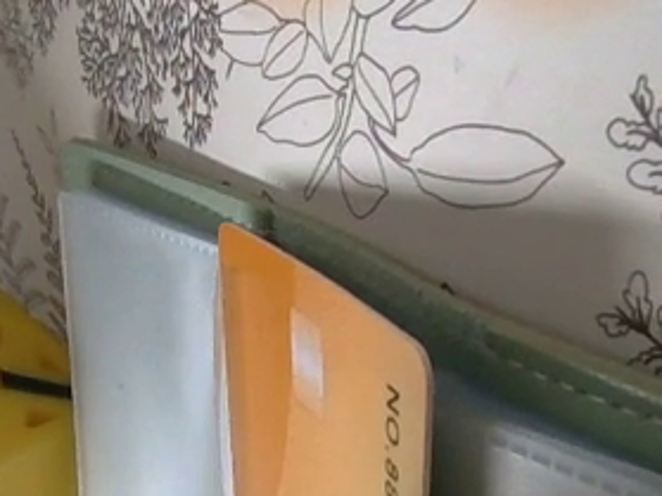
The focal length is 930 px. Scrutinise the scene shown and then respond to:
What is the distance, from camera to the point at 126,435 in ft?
0.485

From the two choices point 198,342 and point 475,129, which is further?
point 198,342

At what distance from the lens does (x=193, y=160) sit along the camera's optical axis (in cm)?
13.9

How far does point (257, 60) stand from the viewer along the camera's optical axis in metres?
0.121

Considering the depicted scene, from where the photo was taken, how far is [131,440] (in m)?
0.147

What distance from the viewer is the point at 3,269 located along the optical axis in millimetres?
229

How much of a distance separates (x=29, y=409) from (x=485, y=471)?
0.357 feet

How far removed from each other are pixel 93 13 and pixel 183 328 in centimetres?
6.0

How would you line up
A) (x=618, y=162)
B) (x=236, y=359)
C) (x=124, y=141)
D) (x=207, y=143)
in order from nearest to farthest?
(x=618, y=162)
(x=236, y=359)
(x=207, y=143)
(x=124, y=141)

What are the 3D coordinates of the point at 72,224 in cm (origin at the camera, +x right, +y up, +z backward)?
(-4.1, 0.3, -15.2)

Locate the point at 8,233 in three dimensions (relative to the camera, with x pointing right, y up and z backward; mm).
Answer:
(-74, 3, -219)

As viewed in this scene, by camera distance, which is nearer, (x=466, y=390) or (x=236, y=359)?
(x=466, y=390)

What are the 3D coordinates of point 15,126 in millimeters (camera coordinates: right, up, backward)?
(-66, 25, -201)

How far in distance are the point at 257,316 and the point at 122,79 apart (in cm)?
6.2

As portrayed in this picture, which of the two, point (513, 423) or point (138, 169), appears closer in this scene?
point (513, 423)

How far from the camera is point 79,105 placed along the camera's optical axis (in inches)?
6.69

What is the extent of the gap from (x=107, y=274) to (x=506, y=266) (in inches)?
2.93

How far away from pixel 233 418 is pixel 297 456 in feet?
0.050

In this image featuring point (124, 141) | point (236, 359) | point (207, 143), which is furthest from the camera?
point (124, 141)

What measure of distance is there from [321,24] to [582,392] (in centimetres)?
5.3

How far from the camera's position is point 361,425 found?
9.0 cm

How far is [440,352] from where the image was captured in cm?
9.6

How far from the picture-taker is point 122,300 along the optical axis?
0.467 ft
